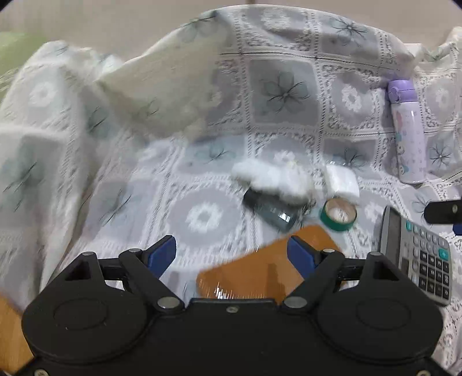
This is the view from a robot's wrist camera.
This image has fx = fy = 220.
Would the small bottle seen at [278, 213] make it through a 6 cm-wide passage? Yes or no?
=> Yes.
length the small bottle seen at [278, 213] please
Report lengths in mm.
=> 70 mm.
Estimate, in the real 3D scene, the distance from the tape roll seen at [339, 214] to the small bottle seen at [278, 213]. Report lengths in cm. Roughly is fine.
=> 8 cm.
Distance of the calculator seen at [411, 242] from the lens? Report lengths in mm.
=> 197 mm.
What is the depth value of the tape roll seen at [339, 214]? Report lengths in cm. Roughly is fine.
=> 24 cm.
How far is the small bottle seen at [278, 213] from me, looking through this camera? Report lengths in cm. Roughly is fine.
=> 24 cm.
